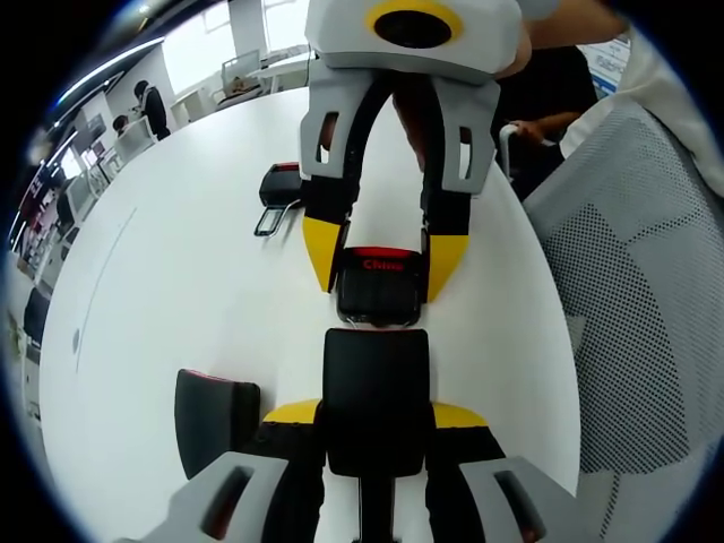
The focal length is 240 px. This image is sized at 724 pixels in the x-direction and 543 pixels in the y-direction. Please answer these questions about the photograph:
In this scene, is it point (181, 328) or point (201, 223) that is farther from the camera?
point (201, 223)

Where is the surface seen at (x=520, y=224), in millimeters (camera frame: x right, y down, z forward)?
(143, -64, 196)

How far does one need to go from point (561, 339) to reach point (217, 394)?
9.29 inches

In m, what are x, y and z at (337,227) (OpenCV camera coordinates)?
(-0.019, -0.033, 0.122)

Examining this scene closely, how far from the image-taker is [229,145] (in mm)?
292

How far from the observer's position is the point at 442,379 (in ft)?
0.44

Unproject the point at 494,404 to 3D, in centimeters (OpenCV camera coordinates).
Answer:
(7.6, 7.2, 12.5)

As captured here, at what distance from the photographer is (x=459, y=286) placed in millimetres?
165

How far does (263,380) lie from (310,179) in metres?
0.12

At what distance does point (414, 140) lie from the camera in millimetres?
126

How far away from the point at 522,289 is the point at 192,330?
26.2 cm

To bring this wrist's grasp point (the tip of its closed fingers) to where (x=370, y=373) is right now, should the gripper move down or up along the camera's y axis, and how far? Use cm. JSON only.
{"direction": "up", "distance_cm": 2.1}

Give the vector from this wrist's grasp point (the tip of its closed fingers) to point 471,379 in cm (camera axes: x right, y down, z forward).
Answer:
(5.7, -0.3, 1.8)

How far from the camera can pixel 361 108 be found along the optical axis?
0.09m

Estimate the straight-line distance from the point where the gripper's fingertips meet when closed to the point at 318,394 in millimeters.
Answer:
40

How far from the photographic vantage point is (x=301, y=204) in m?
0.20

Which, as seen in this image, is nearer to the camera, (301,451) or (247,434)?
(301,451)

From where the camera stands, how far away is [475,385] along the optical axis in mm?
132

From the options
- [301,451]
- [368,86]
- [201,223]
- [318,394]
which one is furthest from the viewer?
[201,223]

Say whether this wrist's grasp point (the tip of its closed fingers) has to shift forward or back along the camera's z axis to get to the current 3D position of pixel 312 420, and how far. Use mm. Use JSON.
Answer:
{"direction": "back", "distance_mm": 32}

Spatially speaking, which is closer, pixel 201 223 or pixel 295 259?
pixel 295 259

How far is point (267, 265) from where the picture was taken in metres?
0.17

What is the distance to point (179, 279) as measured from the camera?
170mm

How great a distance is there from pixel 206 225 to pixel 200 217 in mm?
23

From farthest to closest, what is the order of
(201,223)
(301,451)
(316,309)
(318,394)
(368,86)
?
(201,223) → (316,309) → (318,394) → (368,86) → (301,451)

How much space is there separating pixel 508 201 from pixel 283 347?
9.73 inches

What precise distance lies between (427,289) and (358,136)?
0.311 ft
